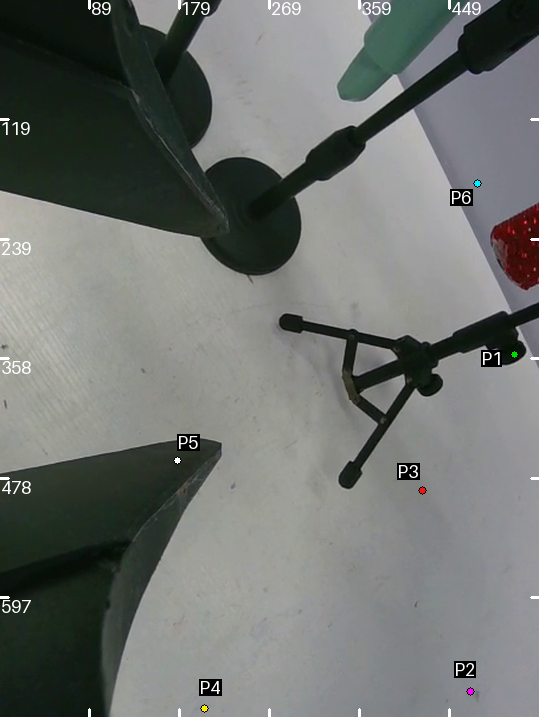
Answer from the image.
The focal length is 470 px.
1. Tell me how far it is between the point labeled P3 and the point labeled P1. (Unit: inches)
9.3
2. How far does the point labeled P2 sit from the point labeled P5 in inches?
22.8
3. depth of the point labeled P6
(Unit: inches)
23.6
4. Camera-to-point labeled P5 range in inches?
4.8
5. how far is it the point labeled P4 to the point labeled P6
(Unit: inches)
25.1
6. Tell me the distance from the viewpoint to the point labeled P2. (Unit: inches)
20.4
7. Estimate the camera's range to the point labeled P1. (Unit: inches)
13.0
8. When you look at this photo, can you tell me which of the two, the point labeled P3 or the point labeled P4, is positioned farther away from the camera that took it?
point labeled P3
